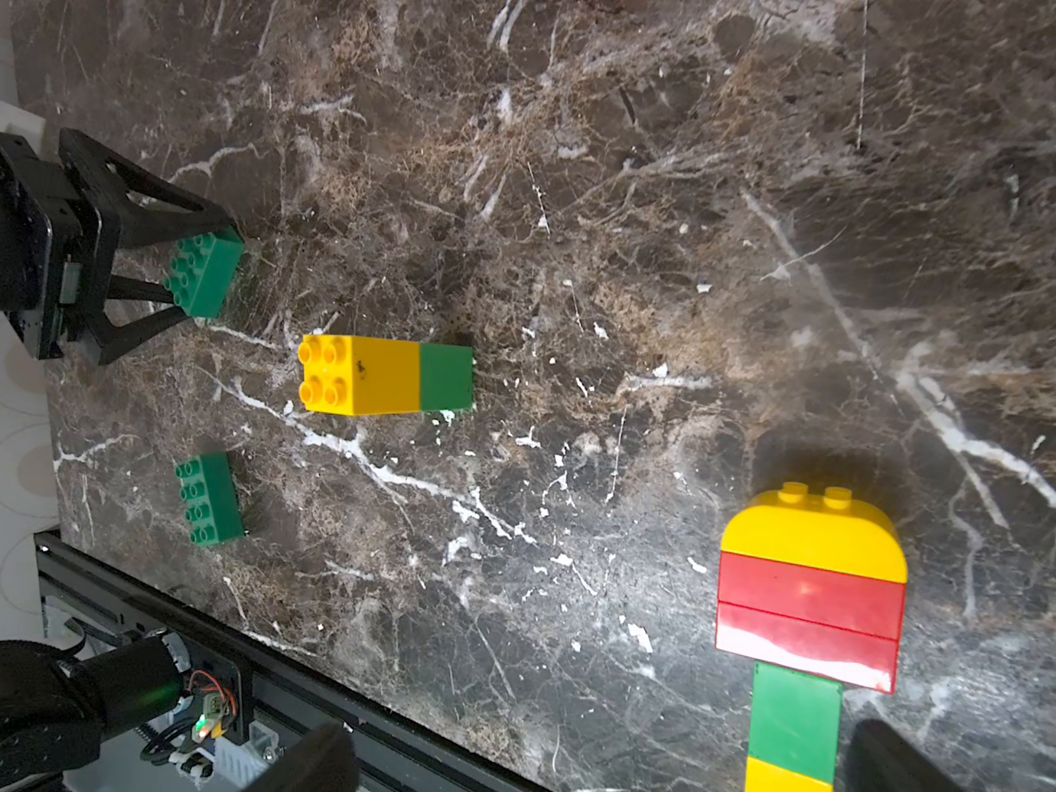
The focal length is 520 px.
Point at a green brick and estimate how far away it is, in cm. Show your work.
Position in the image: (794, 699)
Opposite edges: (791, 770), (799, 672)
Size in pixels = √((799 - 791)² + (770 - 672)²) = 98 px
Real size ≈ 3.8 cm
Depth = focal length × real size / size in pixels = 520 × 3.8 / 98 = 20.2 cm
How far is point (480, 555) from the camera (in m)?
0.298
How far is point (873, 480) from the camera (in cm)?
20.4
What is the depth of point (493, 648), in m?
0.303
